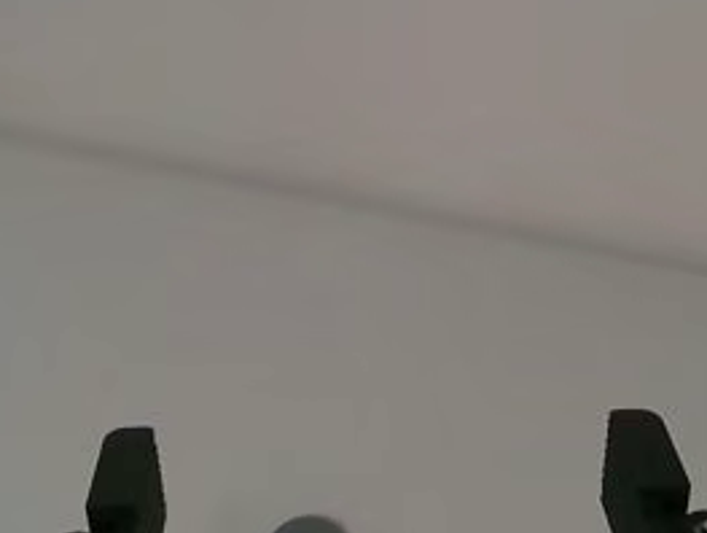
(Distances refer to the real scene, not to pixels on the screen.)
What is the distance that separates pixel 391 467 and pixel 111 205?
23.2 cm

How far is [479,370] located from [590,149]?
159 millimetres

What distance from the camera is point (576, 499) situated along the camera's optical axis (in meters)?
0.412

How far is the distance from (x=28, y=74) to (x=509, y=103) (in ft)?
0.894

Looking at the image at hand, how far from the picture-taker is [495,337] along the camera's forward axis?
1.616 ft

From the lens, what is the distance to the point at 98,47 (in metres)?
0.583

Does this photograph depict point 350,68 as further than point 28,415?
Yes

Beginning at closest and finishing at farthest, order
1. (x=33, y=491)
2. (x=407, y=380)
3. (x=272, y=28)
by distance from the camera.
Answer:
1. (x=33, y=491)
2. (x=407, y=380)
3. (x=272, y=28)

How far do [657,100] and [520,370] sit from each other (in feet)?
0.559

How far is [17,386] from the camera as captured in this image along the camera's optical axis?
17.27 inches

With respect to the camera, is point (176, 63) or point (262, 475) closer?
point (262, 475)

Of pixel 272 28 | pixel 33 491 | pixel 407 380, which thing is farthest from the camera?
pixel 272 28

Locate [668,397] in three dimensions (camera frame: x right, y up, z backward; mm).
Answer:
(138, -57, -469)

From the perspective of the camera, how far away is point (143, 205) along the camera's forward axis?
0.564 meters

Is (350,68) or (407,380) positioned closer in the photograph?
(407,380)

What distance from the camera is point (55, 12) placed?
0.575 metres

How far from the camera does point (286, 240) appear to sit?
0.547 m

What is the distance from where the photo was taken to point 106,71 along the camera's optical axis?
23.22 inches

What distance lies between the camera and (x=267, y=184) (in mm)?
597

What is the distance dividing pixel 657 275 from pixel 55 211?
31.7cm

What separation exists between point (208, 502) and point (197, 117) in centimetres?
26.8

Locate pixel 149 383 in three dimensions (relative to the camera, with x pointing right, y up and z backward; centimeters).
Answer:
(-8.6, -4.9, -44.6)

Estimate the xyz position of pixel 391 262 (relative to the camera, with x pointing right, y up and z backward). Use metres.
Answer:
(0.019, 0.002, -0.537)
